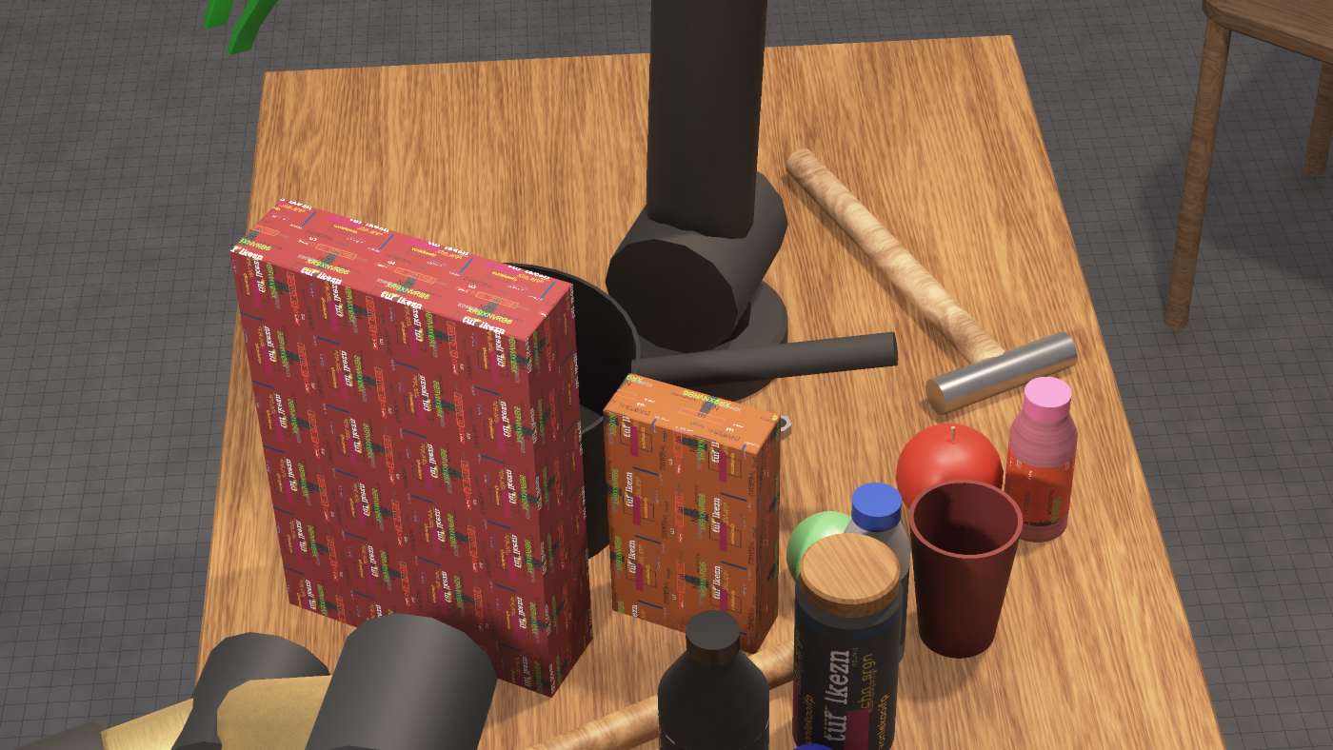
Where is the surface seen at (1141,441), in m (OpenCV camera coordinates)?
(0.542, 0.076, 2.844)

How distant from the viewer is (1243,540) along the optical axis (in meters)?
2.719

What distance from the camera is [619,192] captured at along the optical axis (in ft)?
6.420

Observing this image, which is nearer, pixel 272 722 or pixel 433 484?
pixel 272 722

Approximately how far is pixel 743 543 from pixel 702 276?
9.46 inches

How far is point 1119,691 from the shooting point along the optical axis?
1552 millimetres

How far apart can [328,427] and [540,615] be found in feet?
0.560

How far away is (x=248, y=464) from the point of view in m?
1.726

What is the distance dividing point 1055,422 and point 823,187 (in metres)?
0.389

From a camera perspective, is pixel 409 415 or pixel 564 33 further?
pixel 564 33

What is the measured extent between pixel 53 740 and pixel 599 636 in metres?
0.435

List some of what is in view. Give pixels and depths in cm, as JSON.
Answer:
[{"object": "hammer", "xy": [933, 302], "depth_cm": 180.9}, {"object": "bottle", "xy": [713, 691], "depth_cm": 137.4}]

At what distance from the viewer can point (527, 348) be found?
1.372 metres

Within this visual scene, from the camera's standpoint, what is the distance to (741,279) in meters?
1.700

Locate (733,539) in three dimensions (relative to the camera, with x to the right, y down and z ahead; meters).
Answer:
(0.041, 0.100, 1.521)

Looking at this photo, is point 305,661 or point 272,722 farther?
point 305,661

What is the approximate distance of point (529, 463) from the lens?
4.685ft

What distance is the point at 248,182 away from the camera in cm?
325.7
